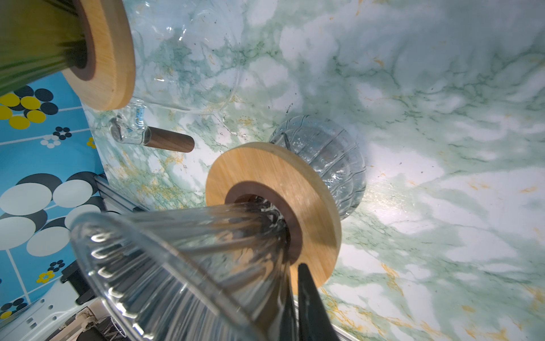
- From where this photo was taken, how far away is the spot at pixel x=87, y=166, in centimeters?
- Approx. 55.4 cm.
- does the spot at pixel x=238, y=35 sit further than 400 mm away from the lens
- No.
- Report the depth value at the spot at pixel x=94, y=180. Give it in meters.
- Approx. 0.576 m.
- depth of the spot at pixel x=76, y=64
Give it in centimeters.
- Approx. 13.1 cm.
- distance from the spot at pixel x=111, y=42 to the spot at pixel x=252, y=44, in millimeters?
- Approx. 123 mm.
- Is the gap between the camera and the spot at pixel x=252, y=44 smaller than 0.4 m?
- Yes.
